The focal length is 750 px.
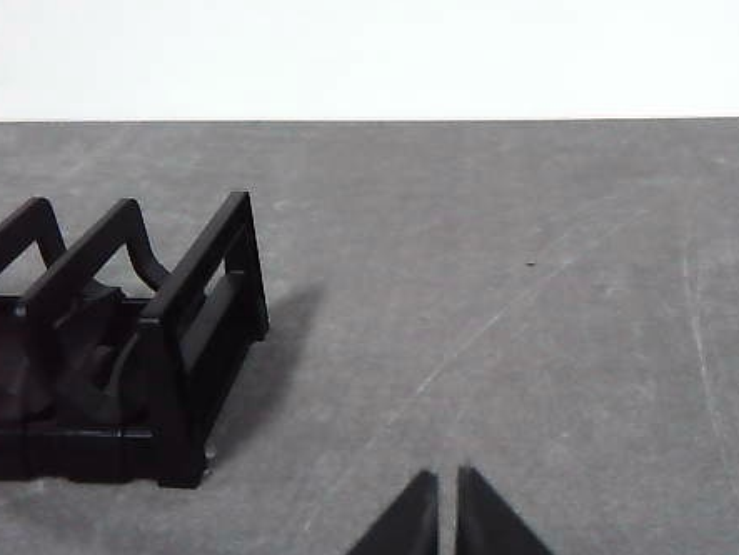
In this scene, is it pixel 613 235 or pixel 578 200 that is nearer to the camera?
pixel 613 235

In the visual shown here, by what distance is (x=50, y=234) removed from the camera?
14.90 inches

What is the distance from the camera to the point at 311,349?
1.255 ft

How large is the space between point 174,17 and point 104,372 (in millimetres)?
428

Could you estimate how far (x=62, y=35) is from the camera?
69.3 centimetres

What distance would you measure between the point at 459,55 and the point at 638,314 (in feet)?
1.16

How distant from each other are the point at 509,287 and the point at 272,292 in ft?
0.44

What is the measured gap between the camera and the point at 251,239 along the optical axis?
370mm

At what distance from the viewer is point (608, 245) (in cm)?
46.6

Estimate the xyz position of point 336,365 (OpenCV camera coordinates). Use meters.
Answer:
(-0.016, 0.043, 0.368)

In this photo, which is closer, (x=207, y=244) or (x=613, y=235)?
(x=207, y=244)

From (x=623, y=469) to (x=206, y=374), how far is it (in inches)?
6.86

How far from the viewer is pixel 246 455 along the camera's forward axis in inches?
12.45

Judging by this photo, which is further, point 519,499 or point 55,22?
point 55,22

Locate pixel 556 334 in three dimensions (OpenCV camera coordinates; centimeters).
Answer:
(9.6, 2.9, 38.1)

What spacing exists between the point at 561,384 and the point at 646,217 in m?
0.21

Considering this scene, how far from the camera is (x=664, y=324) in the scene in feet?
1.26

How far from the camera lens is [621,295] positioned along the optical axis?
0.41m

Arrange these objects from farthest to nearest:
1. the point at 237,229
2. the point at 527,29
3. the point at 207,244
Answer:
the point at 527,29 → the point at 237,229 → the point at 207,244

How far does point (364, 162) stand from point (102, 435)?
1.187 ft

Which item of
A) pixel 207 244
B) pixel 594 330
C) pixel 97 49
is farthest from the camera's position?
pixel 97 49

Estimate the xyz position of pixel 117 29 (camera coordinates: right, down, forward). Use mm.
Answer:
(-214, -213, 685)

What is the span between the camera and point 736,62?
64.6 centimetres
